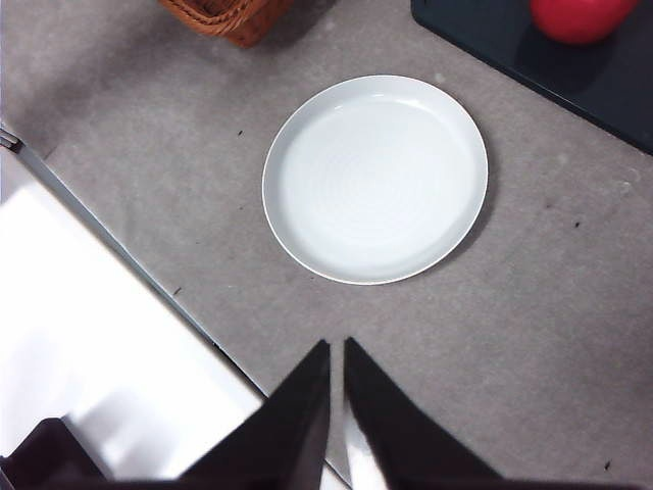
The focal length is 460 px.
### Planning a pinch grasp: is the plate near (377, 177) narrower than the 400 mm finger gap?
Yes

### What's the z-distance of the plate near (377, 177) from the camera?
39.3 cm, roughly.

